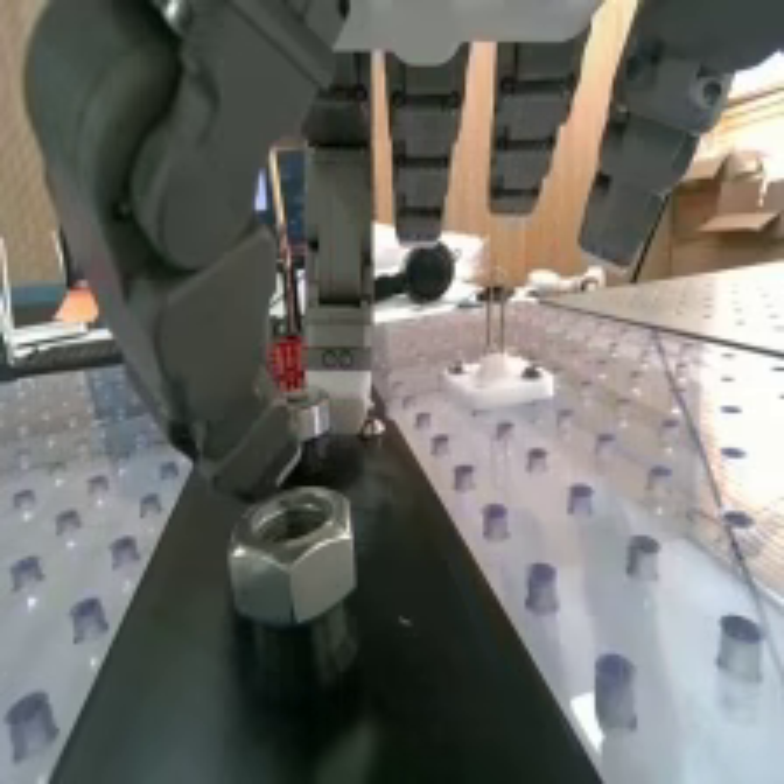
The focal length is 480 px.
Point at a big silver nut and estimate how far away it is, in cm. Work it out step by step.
Location: (292, 558)
Edges: (285, 496), (297, 625)
Apparent span = √((297 − 285)² + (625 − 496)²) = 130 px
Real span ≈ 1.9 cm
Distance = focal length × real span ÷ apparent span = 480 × 1.9 ÷ 130 = 7.0 cm
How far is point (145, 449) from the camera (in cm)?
19.9
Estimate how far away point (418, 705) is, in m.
0.07
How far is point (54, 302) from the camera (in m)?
2.18
